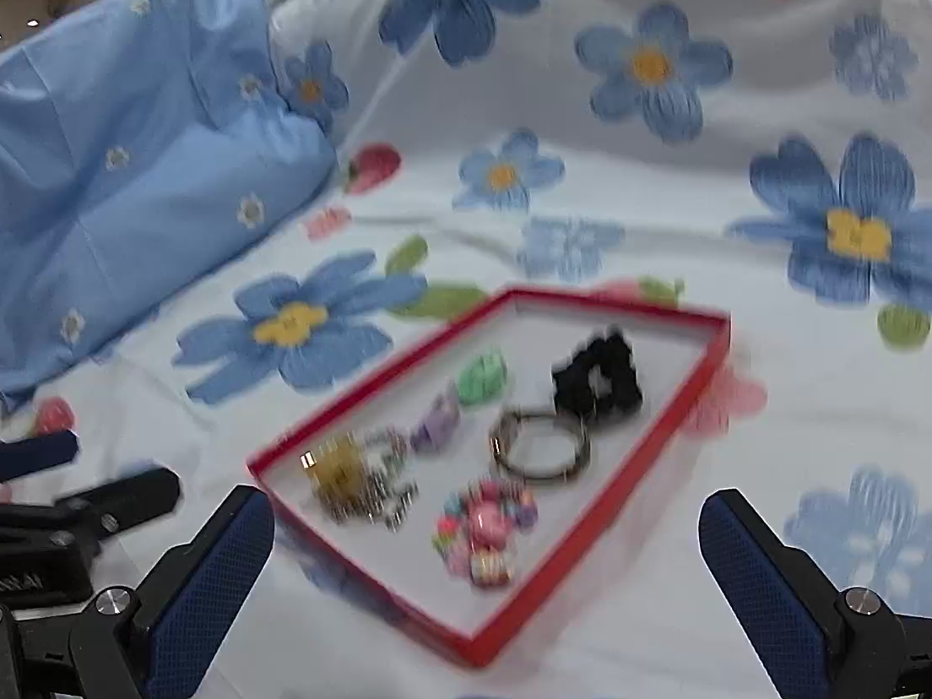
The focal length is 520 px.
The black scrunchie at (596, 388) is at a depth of 0.339m.
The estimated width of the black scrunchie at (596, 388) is 0.053m.
